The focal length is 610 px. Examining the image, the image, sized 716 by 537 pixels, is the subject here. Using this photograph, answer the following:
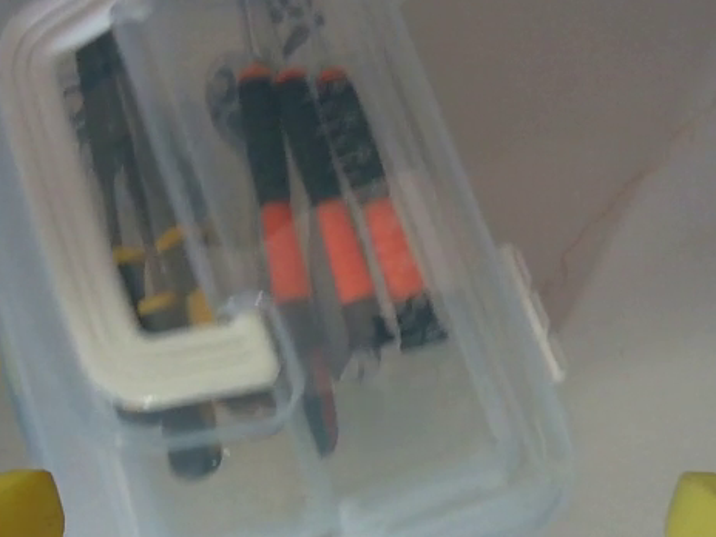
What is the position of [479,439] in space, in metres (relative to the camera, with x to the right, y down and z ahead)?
(0.054, 0.076, 0.267)

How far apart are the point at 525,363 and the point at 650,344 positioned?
0.055 meters

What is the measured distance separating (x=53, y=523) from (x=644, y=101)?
0.280 meters

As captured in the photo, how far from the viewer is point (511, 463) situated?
0.872 feet

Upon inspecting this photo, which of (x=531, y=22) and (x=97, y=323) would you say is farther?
(x=531, y=22)

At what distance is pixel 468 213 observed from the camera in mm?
278

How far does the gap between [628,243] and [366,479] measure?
158 millimetres

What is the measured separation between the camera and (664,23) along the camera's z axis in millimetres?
278

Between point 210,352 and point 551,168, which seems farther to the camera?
point 551,168

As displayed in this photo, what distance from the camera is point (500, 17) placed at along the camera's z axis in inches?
11.31

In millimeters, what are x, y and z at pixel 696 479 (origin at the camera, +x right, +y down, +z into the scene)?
(50, 31, 87)

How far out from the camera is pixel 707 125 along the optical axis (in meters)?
0.271

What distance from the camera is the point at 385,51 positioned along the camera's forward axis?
0.287 meters

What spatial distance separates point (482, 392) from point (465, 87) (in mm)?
141

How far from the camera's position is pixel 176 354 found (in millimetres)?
167

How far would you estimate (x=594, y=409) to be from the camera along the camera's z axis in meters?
0.265

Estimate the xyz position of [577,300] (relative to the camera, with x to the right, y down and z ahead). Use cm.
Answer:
(9.8, 1.4, 27.0)

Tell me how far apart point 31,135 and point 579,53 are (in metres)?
0.231

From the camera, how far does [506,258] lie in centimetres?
27.4

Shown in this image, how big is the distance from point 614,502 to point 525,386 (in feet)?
0.206

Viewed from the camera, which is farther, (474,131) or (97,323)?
(474,131)
